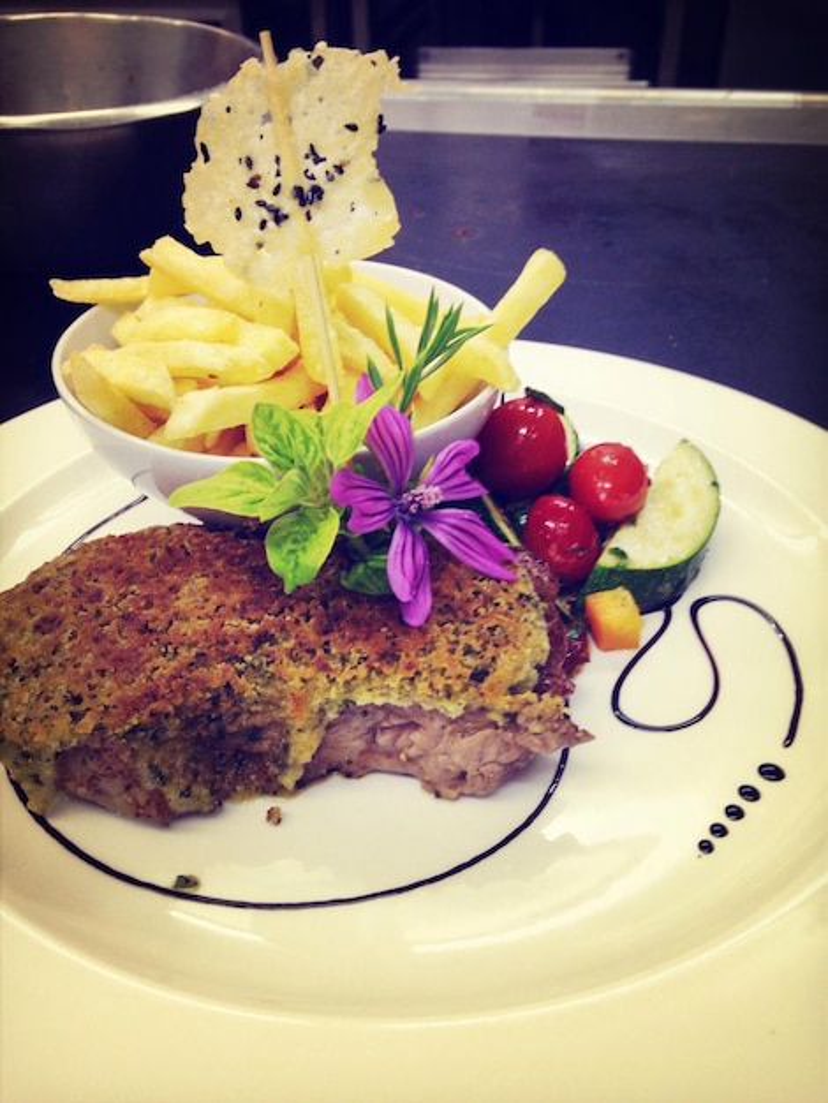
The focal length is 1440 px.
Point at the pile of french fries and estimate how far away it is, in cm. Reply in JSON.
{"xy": [266, 346], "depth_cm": 37.1}
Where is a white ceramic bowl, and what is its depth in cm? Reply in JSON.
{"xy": [196, 466], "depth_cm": 37.3}
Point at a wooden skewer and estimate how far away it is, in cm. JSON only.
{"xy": [305, 228], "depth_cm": 35.7}
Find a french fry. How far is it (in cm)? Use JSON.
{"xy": [208, 360], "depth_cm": 37.0}
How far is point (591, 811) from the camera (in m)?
0.354
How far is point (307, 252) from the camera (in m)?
0.358
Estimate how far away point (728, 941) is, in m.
0.317
